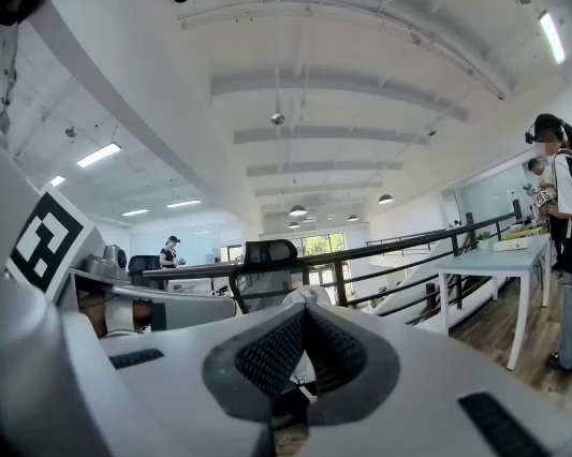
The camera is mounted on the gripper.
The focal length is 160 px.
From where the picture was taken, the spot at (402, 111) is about 271 centimeters away.
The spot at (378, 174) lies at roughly 535 centimeters from the camera.
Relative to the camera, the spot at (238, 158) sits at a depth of 436 centimeters.
